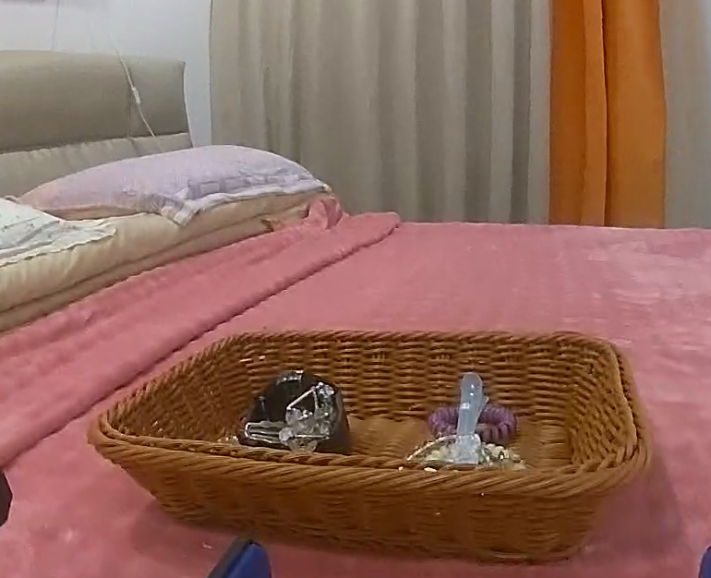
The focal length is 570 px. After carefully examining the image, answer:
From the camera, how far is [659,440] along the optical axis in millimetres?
314

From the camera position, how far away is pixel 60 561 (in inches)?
10.31

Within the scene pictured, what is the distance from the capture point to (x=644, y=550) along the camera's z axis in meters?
0.218

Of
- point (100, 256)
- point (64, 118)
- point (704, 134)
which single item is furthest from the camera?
point (704, 134)

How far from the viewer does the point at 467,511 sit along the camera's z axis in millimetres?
215

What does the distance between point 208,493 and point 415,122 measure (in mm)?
1939

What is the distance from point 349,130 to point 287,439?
1994 millimetres

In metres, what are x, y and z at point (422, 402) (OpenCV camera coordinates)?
(0.045, 0.076, 0.379)

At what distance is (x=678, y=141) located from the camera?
5.823 feet

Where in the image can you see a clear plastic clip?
(470, 407)

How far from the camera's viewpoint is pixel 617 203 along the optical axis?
1.871 meters

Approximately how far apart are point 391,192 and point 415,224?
2.372ft

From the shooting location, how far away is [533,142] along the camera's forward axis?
1913mm

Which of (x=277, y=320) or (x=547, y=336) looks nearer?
(x=547, y=336)

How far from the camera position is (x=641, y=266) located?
0.860m

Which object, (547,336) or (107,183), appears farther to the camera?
(107,183)

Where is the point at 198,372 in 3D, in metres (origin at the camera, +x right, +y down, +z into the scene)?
(-0.110, 0.053, 0.383)
